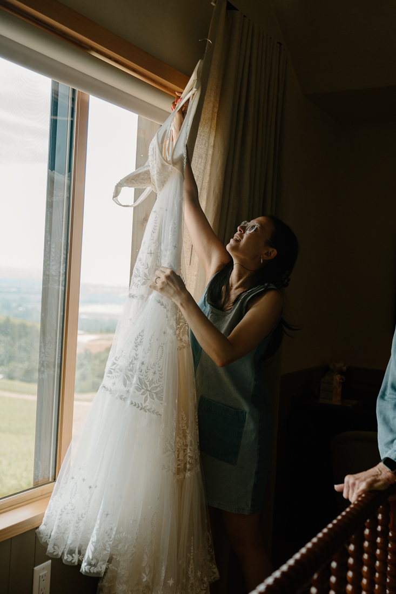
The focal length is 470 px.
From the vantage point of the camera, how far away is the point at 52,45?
1427mm

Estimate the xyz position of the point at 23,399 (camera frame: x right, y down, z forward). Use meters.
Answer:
(-0.57, 0.34, 1.54)

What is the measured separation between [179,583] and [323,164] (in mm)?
2727

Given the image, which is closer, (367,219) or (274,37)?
(274,37)

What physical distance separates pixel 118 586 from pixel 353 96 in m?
2.79

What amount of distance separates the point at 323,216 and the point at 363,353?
1012 mm

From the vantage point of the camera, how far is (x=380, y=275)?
329cm

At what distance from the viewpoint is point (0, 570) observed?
1.37m

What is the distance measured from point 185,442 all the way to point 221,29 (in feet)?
5.33

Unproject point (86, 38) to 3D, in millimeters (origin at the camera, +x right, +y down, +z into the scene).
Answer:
(-354, -819, 1485)

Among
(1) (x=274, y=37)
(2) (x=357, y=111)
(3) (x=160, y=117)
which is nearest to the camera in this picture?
(3) (x=160, y=117)

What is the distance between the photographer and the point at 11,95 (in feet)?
4.73

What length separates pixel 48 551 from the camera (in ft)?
4.46

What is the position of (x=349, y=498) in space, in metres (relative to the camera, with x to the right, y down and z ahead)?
(0.34, 0.45, 1.05)

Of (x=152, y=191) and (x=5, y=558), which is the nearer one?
(x=5, y=558)

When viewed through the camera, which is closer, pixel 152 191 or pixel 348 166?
pixel 152 191

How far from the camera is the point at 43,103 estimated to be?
155 cm

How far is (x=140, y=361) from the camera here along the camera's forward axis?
139 cm

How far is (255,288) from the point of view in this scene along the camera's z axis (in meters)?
1.68

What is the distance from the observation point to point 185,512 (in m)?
1.38

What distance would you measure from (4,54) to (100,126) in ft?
1.38

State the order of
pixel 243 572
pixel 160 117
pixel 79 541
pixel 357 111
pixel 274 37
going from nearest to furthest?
pixel 79 541 < pixel 243 572 < pixel 160 117 < pixel 274 37 < pixel 357 111

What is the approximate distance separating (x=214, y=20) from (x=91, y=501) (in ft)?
6.09
